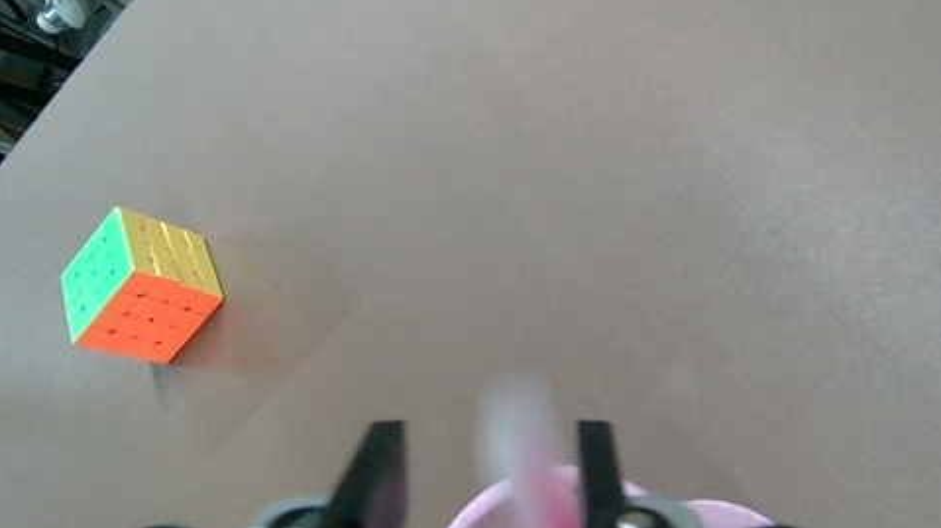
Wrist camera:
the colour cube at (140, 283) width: 8.5cm
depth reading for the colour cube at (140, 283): 41.5cm
